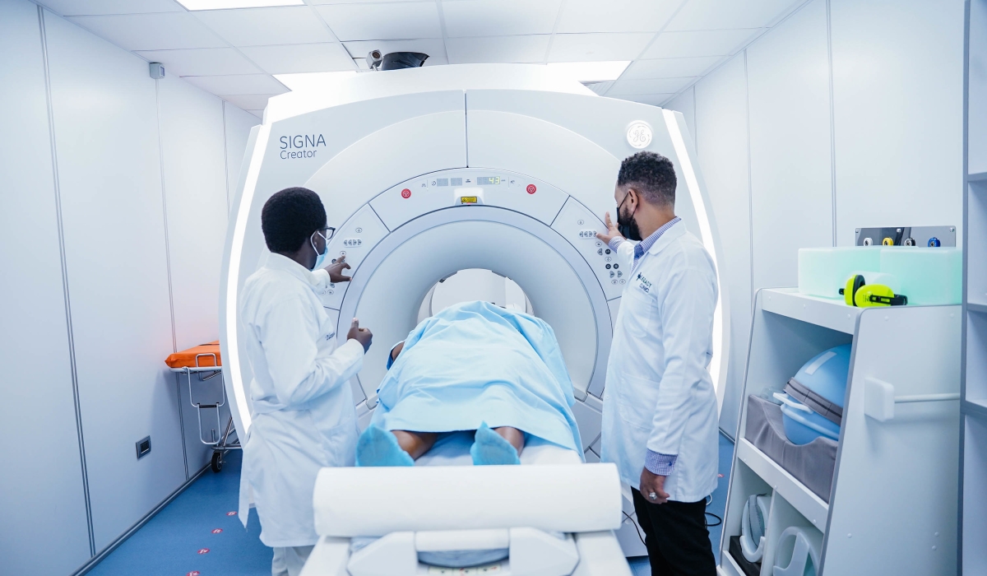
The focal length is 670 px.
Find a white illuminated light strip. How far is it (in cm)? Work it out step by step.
Pixel: (235, 276)
Edge pixels: (243, 436), (261, 124)
Span in the image = √((261 - 243)² + (436 - 124)²) = 313 px
Actual span ≈ 125.7 cm
Depth = focal length × actual span / span in the image = 670 × 125.7 / 313 = 269.1 cm
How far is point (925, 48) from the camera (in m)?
2.504
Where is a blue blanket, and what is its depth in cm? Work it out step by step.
Pixel: (479, 377)
Edge pixels: (386, 373), (571, 383)
Span in the image = √((571 - 386)² + (383 - 373)²) = 185 px
Actual span ≈ 62.8 cm
Depth = focal length × actual span / span in the image = 670 × 62.8 / 185 = 227.4 cm
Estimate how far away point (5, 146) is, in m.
2.772
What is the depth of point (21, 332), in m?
2.818
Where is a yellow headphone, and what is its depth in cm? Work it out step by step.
Pixel: (869, 294)
Edge pixels: (840, 289), (907, 301)
Span in the image = √((907 - 840)² + (301 - 289)²) = 68 px
Actual span ≈ 20.3 cm
Depth = focal length × actual span / span in the image = 670 × 20.3 / 68 = 200.0 cm
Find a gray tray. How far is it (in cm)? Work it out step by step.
Pixel: (789, 452)
Edge pixels: (747, 408), (832, 484)
Span in the image = √((832 - 747)² + (484 - 408)²) = 114 px
Actual span ≈ 38.1 cm
Depth = focal length × actual span / span in the image = 670 × 38.1 / 114 = 223.9 cm
